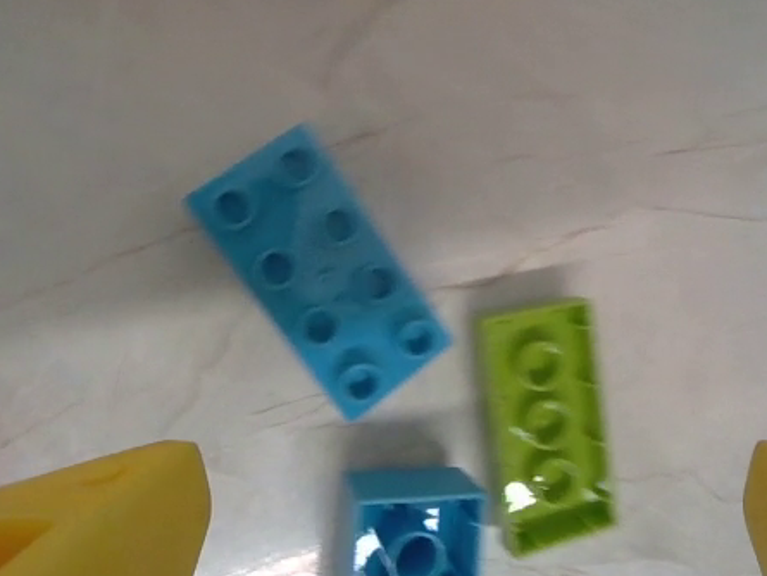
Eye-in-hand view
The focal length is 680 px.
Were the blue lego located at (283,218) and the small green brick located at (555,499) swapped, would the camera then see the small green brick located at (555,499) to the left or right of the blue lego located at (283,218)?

Left.

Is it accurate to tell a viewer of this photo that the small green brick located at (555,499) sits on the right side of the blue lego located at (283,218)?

Yes.

